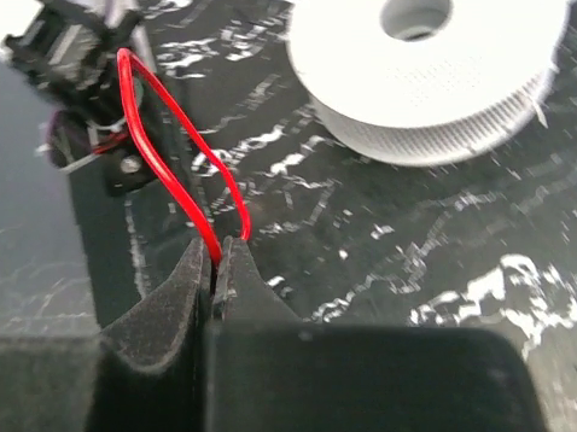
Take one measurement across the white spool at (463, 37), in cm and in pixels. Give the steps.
True size ≈ 19.3 cm
Edges: (289, 37), (560, 37)
Size in pixels = 560 - 289 = 271 px
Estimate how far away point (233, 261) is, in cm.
11.8
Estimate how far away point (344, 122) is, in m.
0.43
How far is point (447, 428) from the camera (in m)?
0.03
